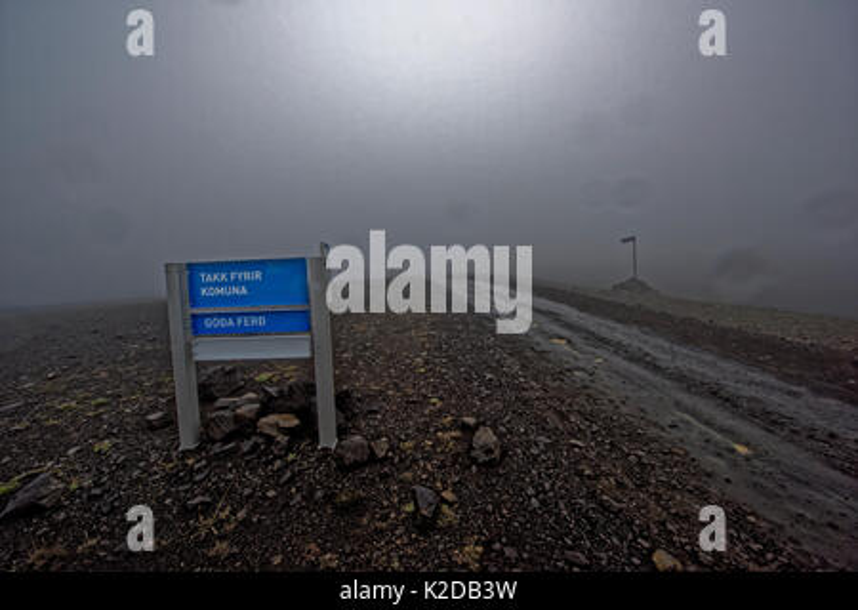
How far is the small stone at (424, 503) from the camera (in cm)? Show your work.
Endpoints: (422, 485), (428, 526)
Actual span ≈ 39.2 cm
Apparent span = √((428 - 422)² + (526 - 485)²) = 41 px
Focal length ≈ 280 px
Depth = focal length × actual span / apparent span = 280 × 39.2 / 41 = 267.7 cm
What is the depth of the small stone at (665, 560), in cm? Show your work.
Endpoints: (653, 552), (682, 570)
Actual span ≈ 27.4 cm
Apparent span = √((682 - 653)² + (570 - 552)²) = 34 px
Depth = focal length × actual span / apparent span = 280 × 27.4 / 34 = 225.6 cm
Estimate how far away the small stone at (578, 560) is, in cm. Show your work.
Endpoints: (563, 553), (589, 564)
Actual span ≈ 22.1 cm
Apparent span = √((589 - 563)² + (564 - 553)²) = 28 px
Depth = focal length × actual span / apparent span = 280 × 22.1 / 28 = 221.0 cm
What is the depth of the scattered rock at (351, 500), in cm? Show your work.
Endpoints: (333, 501), (364, 501)
Actual span ≈ 30.4 cm
Apparent span = 364 - 333 = 31 px
Depth = focal length × actual span / apparent span = 280 × 30.4 / 31 = 274.6 cm
